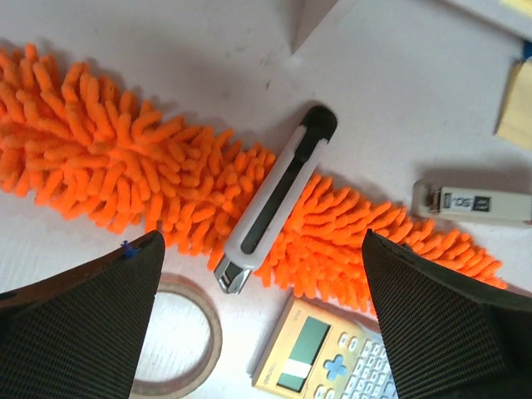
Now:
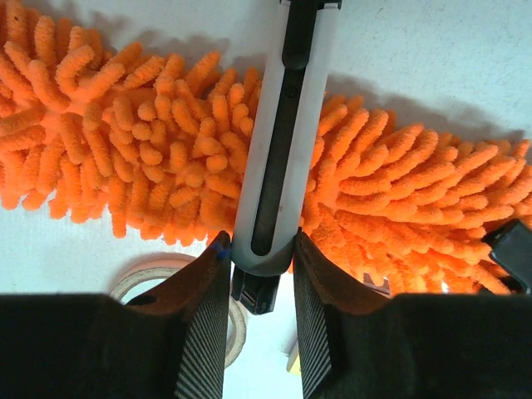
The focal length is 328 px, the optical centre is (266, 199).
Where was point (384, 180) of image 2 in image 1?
[331, 215]
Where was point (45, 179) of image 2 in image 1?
[106, 188]
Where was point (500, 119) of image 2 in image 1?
[391, 193]
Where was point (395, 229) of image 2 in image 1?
[338, 248]
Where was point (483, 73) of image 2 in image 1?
[379, 165]
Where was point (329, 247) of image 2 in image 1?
[297, 257]
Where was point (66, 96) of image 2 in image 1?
[133, 138]
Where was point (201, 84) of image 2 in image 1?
[222, 145]
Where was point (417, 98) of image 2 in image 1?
[345, 175]
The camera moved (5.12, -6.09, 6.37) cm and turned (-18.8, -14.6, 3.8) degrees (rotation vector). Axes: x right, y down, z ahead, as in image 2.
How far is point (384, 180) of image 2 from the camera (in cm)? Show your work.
In image 1: (331, 215)
Lens distortion: small
Without the rotation = (331, 215) rotated by (18.8, 14.6, -3.8) degrees = (428, 93)
Disparity in y = 93 − 180 = -87 px
Pixels from centre = 93 − 199 = -106 px
Depth = (focal length × move down − pixels from centre × move ahead) ÷ disparity = (328 × (-6.09) − (-106) × 6.37) ÷ (-87) = (-1997.52 − (-675.22)) ÷ (-87) = -1322.3 ÷ (-87) = 15.2 cm
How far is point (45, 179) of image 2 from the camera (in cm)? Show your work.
In image 1: (106, 188)
Lens distortion: small
Without the rotation = (106, 188) rotated by (18.8, 14.6, -3.8) degrees = (190, 88)
Disparity in x = 190 − 45 = 145 px
Pixels from centre = 190 − 266 = -76 px
Depth = (focal length × move right − pixels from centre × move ahead) ÷ disparity = (328 × 5.12 − (-76) × 6.37) ÷ 145 = (1679.36 − (-484.12)) ÷ 145 = 2163.48 ÷ 145 = 14.9 cm
